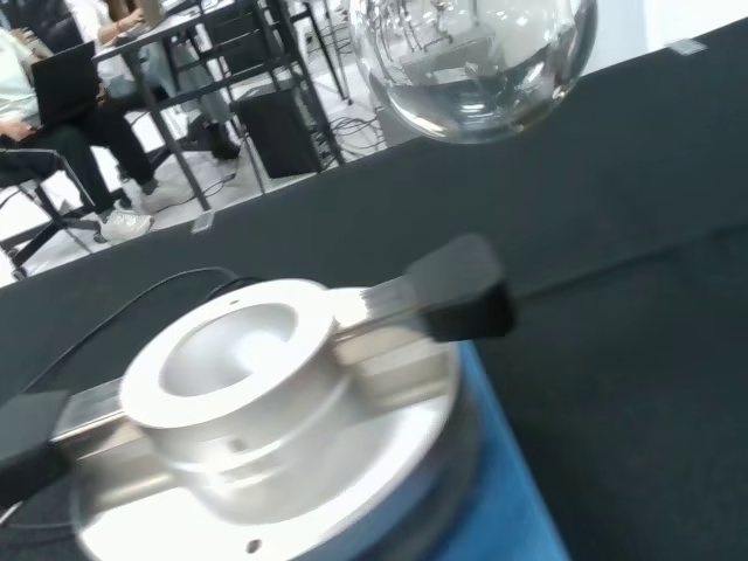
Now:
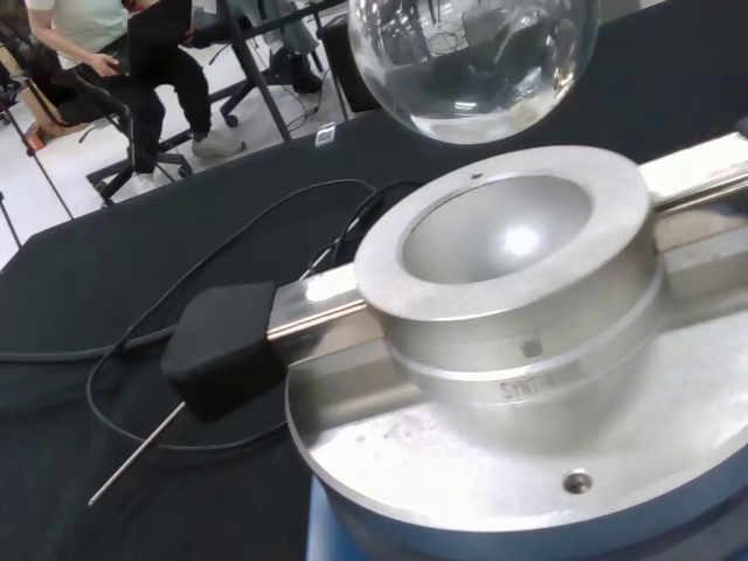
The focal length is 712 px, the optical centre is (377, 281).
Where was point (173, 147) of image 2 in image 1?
[85, 215]
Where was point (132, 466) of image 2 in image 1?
out of view
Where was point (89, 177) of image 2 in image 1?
[1, 243]
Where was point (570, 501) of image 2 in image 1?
[246, 559]
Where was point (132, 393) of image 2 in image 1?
out of view
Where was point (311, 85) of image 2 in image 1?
[229, 152]
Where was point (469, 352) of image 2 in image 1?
[195, 448]
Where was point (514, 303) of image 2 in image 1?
[220, 412]
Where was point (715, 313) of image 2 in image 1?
[382, 411]
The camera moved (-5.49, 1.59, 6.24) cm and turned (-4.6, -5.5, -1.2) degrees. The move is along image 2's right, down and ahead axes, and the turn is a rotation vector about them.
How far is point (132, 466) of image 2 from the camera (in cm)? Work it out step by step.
Match in image 1: out of view, so can't triangulate
Depth ≈ 36.1 cm
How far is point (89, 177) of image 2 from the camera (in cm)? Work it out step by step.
Match in image 1: (1, 243)
Lens distortion: small
With the camera's turn undone = (1, 243) rotated by (4.6, 5.5, 1.2) degrees = (83, 181)
Shift in x = 83 − 89 = -6 px, too small to triangulate
Depth ≈ 345.7 cm
